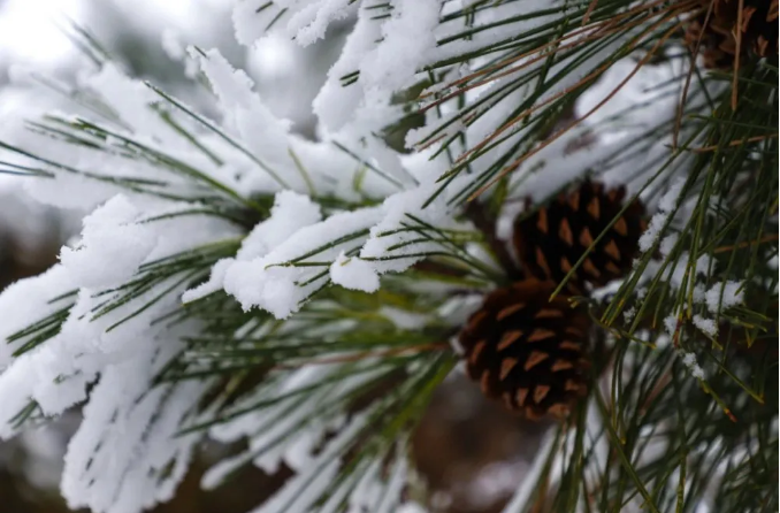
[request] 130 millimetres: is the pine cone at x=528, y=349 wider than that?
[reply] No.
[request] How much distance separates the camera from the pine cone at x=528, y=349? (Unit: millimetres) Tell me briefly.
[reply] Close to 491 millimetres.
